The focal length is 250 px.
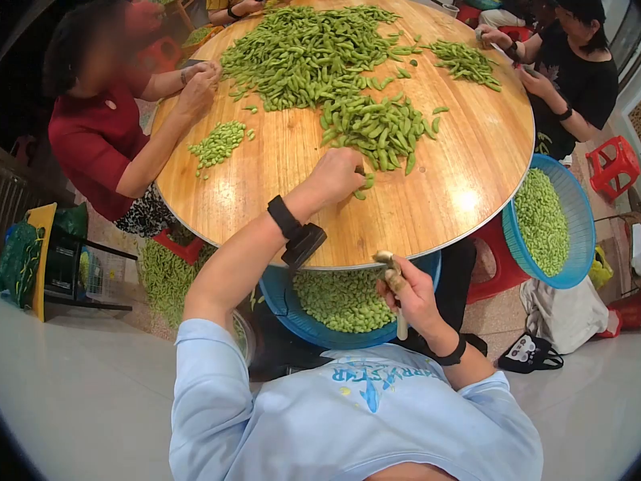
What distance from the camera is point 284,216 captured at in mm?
323

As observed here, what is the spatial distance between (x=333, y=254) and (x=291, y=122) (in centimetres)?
29.8

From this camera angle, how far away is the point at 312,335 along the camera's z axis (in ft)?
1.609

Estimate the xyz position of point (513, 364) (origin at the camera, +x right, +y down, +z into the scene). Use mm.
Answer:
(891, 597, 773)

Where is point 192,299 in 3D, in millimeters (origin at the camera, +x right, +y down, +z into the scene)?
(-162, 76, 276)

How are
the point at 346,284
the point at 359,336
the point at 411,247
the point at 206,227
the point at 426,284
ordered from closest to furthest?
the point at 426,284
the point at 411,247
the point at 206,227
the point at 359,336
the point at 346,284

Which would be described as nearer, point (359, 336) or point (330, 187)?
point (330, 187)

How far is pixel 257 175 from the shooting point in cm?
46.1

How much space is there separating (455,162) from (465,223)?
123mm

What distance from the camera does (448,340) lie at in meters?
0.307

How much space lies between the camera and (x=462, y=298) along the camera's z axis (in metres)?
0.528

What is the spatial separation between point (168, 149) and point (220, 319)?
1.517ft

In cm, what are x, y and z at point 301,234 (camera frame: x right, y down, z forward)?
(-2.6, -0.8, 32.8)

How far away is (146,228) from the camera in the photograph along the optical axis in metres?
0.738

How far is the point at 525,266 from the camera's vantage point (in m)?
0.477

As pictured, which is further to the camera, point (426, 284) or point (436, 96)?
point (436, 96)

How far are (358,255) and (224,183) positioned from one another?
0.300 metres

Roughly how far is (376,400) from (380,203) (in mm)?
306

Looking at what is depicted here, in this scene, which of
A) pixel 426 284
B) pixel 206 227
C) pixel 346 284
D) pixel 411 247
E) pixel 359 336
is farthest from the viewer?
pixel 346 284

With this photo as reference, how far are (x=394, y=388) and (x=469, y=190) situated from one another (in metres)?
0.360

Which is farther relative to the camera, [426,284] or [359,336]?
[359,336]

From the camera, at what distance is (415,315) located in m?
0.301

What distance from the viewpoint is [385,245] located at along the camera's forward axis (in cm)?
39.2
